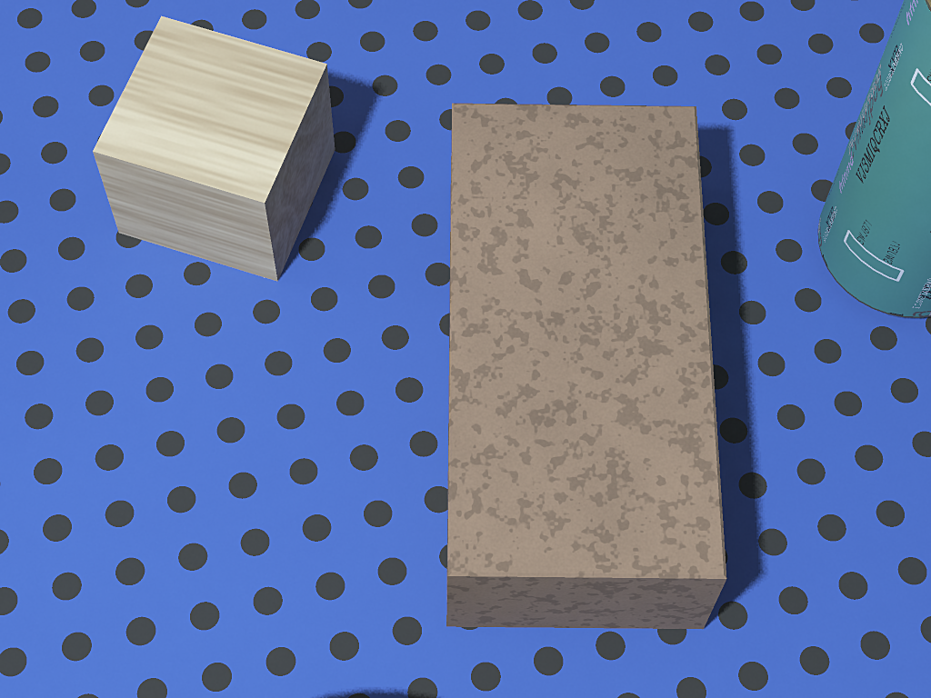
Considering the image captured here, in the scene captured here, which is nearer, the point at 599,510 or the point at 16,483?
the point at 599,510

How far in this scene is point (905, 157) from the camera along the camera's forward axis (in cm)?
46.0

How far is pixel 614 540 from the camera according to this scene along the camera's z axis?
448 mm

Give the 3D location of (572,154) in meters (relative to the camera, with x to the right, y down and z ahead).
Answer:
(0.030, -0.055, 0.499)

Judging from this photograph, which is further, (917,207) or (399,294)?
(399,294)

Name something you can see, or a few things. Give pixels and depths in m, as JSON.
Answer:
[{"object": "block", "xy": [217, 147], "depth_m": 0.496}]

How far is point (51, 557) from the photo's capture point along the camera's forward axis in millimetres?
490

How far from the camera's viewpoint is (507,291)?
18.87 inches

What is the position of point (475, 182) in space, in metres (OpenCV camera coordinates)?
(0.003, -0.047, 0.494)

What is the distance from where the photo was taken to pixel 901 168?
46.5cm

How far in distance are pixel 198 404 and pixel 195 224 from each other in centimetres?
5.3

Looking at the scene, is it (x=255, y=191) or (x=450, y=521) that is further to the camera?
(x=255, y=191)

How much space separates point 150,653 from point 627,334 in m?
0.156

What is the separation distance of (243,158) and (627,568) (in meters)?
0.159

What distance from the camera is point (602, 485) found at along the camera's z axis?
0.455m

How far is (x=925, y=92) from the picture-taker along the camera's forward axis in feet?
1.431

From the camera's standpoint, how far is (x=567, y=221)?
48.9 cm

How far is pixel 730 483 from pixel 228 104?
0.180m
